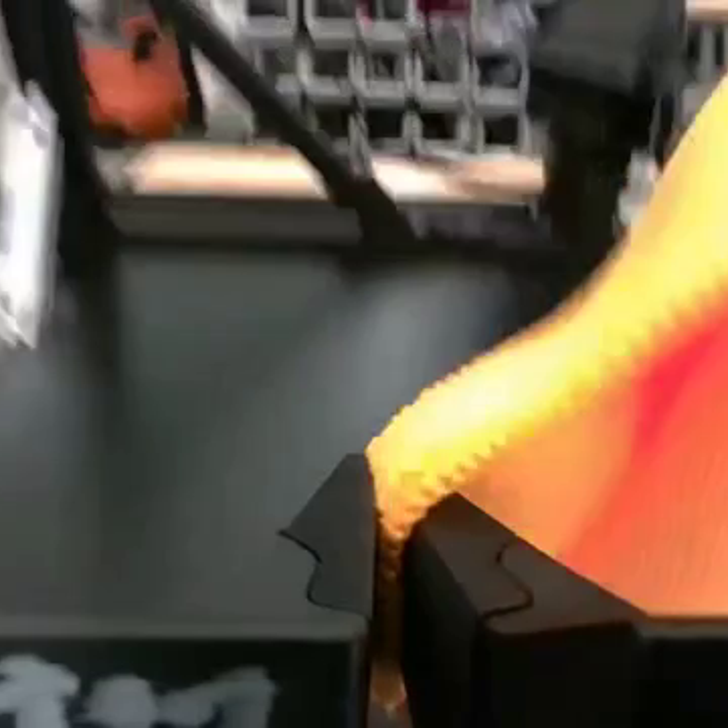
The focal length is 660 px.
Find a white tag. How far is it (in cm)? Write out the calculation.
Pixel: (31, 138)
Edge pixels: (17, 343), (38, 89)
Size in pixels = sqrt((38 - 17)^2 + (343 - 89)^2) = 255 px
True size ≈ 15.5 cm
Distance from the camera = focal length * true size / size in pixels = 660 * 15.5 / 255 = 40.1 cm
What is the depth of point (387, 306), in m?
0.406
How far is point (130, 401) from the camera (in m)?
0.336
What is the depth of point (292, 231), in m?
0.454
